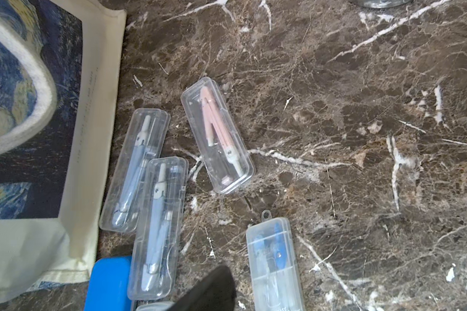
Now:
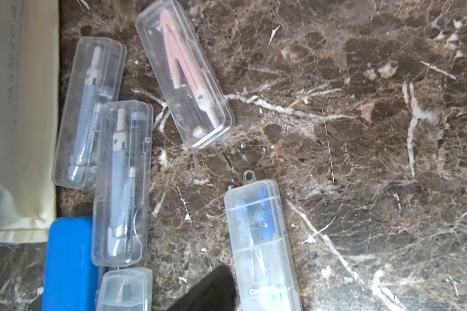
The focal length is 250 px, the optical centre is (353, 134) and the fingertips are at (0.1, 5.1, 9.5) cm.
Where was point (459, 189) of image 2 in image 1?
[434, 219]
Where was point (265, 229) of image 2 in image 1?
[279, 258]
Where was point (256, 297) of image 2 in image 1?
out of view
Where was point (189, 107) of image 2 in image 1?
[219, 160]
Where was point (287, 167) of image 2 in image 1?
[297, 206]
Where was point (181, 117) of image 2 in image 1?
[212, 169]
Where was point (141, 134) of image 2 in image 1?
[178, 183]
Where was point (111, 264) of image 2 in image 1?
[143, 298]
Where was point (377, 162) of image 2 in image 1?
[369, 199]
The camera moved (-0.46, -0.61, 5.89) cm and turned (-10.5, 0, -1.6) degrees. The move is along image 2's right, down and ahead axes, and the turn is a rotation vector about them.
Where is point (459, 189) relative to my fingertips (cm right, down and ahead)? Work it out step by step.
Same point in image 1: (434, 219)
Lens distortion: small
Without the rotation = (434, 219) rotated by (10.5, 0, 1.6) degrees = (429, 172)
Disparity in x = 429 - 459 = -30 px
Pixels from centre = 429 - 353 = 76 px
Depth = (focal length * move right - pixels from centre * move ahead) / disparity = (250 * (-0.46) - 76 * 5.89) / (-30) = (-115 - 447.64) / (-30) = -562.64 / (-30) = 18.8 cm
Right of the camera ≈ 7.9 cm
Down from the camera ≈ 3.8 cm
From the fingertips = (right, down, depth) - fingertips = (7.9, 3.8, 18.8) - (0.1, 5.1, 9.5) = (7.8, -1.3, 9.3) cm
Would closing now pinch that exact spot? no
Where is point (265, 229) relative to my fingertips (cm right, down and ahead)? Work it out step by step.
Same point in image 1: (279, 258)
Lens distortion: small, but non-square pixels can throw off triangulation
Estimated depth ≈ 19.4 cm
Right of the camera ≈ -6.9 cm
Down from the camera ≈ 6.9 cm
From the fingertips = (right, down, depth) - fingertips = (-6.9, 6.9, 19.4) - (0.1, 5.1, 9.5) = (-7.0, 1.8, 9.9) cm
Would closing now pinch that exact spot? no
